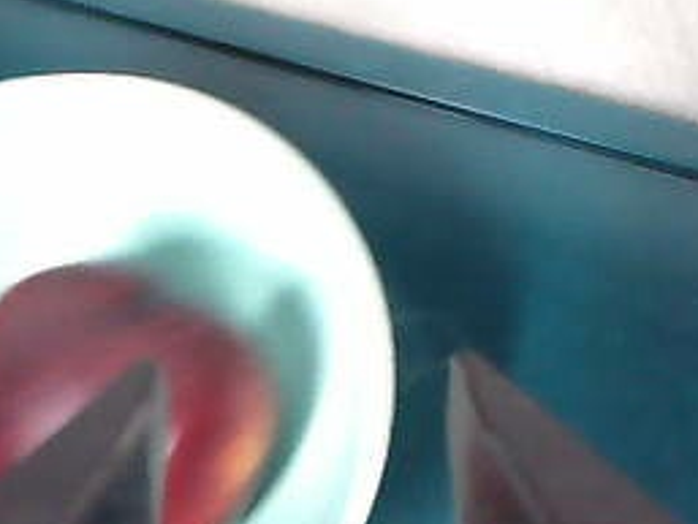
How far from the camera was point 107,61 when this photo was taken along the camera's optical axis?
29.4cm

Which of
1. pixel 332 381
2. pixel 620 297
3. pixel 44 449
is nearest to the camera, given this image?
pixel 44 449

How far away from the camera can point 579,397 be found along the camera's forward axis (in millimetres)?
264

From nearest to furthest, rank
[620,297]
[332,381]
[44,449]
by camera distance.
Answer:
[44,449], [332,381], [620,297]

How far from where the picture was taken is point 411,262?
0.27 m

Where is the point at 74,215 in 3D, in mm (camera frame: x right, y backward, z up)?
(-61, -271, 10)

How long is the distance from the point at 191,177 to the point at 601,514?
0.587 feet

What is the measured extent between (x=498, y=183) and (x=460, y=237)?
15 millimetres

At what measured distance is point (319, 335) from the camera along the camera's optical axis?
24.8 cm

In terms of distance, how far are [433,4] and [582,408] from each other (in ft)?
0.32

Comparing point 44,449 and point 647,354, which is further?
point 647,354

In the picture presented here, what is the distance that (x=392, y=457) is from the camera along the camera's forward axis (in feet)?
0.88

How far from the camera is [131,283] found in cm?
24.1

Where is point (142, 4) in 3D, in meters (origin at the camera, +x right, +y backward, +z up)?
(-0.050, -0.291, 0.063)

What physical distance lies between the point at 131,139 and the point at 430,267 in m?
0.07

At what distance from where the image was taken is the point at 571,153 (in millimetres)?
272

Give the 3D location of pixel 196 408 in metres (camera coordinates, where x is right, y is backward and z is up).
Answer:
(-0.028, -0.229, -0.027)

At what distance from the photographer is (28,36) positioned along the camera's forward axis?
0.30 m

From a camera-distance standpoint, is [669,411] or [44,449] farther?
[669,411]

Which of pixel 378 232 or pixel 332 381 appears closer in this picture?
pixel 332 381

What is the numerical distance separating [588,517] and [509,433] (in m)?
0.01

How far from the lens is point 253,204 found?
25.3 cm
